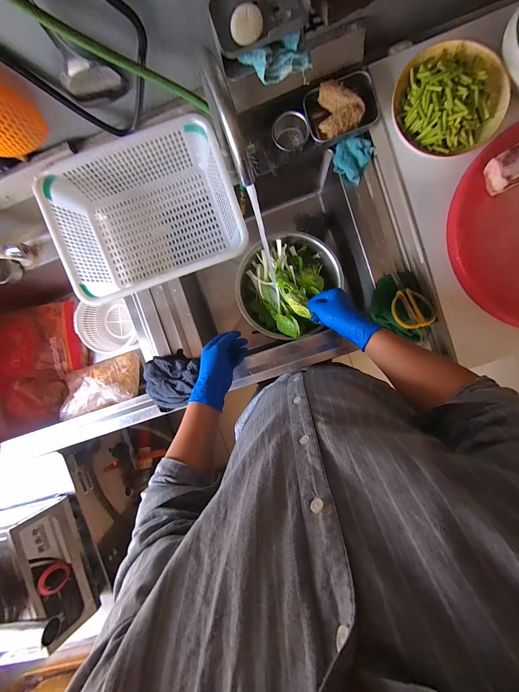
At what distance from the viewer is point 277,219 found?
0.81 m

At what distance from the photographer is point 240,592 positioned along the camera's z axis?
0.564 feet

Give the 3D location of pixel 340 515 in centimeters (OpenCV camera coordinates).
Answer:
(6.1, 12.9, 19.7)

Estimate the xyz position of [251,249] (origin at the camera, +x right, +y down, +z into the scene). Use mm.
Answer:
(-21, -269, 725)

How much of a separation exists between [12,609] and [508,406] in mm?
1043

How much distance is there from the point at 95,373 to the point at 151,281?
1.632 feet

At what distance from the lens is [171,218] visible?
2.124ft

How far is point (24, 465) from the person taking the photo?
29.75 inches

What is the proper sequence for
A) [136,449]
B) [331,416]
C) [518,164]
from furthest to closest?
[136,449] > [518,164] > [331,416]

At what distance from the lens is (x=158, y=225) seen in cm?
65.1

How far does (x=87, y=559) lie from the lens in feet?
2.24

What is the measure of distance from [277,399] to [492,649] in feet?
0.97

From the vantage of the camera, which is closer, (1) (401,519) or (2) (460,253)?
(1) (401,519)

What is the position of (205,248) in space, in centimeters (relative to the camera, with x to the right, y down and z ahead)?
(-13.5, -24.3, 65.0)

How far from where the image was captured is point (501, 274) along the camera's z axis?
19.68 inches

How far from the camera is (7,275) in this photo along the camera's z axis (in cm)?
70.1

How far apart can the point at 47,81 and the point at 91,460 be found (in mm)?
919

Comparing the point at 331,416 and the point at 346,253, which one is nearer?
the point at 331,416

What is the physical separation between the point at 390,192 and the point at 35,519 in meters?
1.11

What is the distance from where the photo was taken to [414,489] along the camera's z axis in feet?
0.61

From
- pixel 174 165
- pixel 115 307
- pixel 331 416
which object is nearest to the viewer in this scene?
pixel 331 416

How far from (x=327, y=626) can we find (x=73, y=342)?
3.333 ft

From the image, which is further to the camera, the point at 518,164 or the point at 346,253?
the point at 346,253
